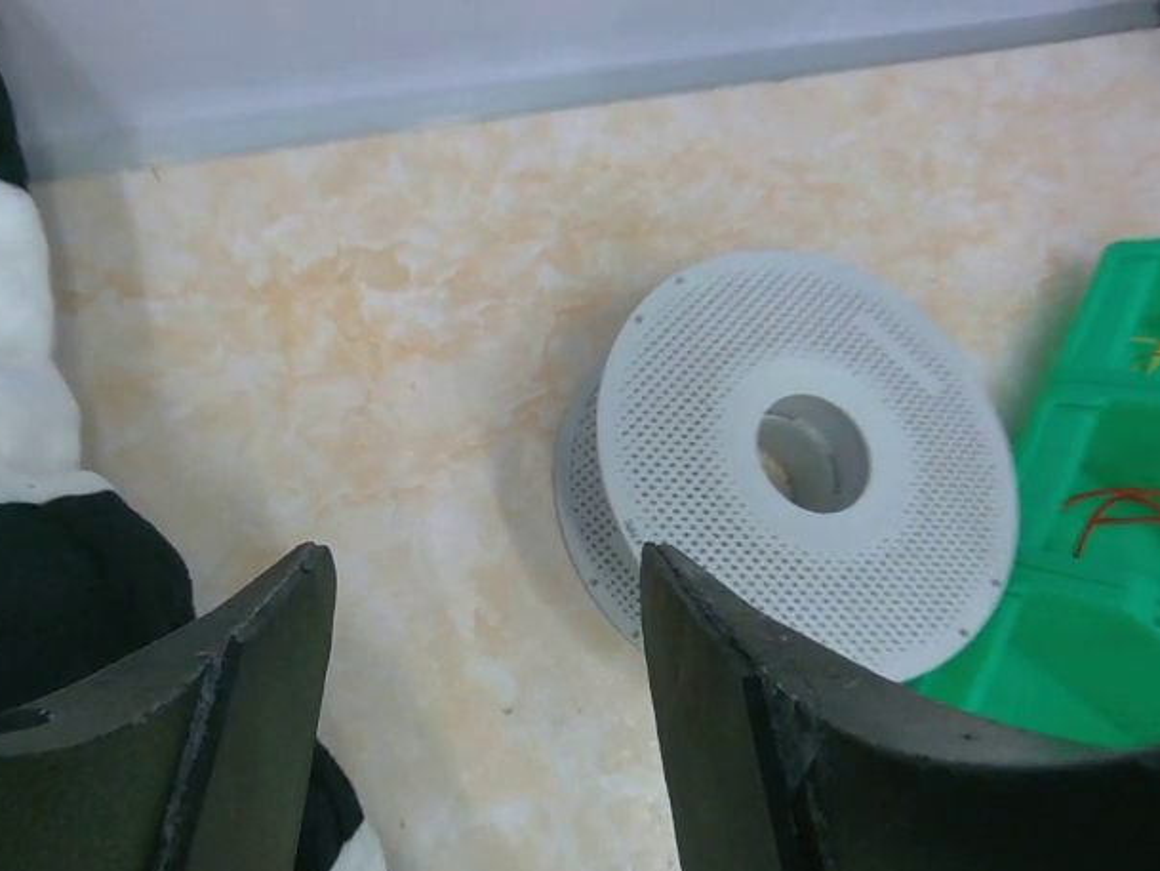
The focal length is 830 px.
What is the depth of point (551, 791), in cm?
35.4
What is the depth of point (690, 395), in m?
0.352
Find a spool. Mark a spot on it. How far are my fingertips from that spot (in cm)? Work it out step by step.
Where the fingertips would meet: pixel (487, 565), depth: about 14.9 cm
Spool: pixel (785, 439), depth: about 38.5 cm
Ahead = object depth - fingertip depth = 38.5 - 14.9 = 23.6 cm
Right of the fingertips: about 13.9 cm
Down from the fingertips: about -2.8 cm
Straight-line distance = sqrt(ahead^2 + right^2 + down^2) = sqrt(23.6^2 + 13.9^2 + (-2.8)^2) = 27.5 cm
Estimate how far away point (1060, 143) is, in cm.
55.1
